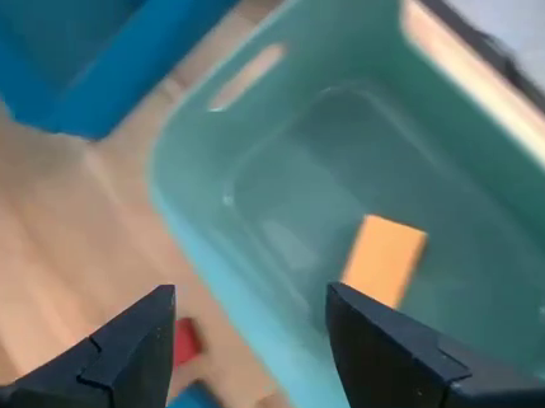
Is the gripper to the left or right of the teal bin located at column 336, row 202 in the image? Left
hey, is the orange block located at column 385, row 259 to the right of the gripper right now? Yes
